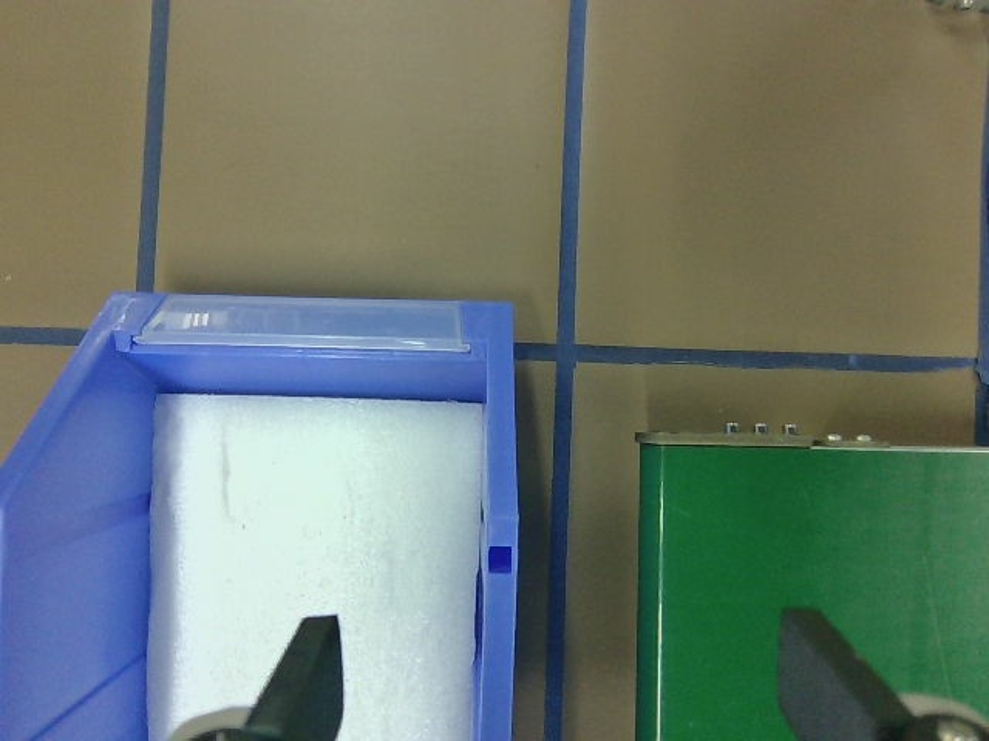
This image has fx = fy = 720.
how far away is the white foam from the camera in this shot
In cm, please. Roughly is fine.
37

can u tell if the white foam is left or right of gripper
left

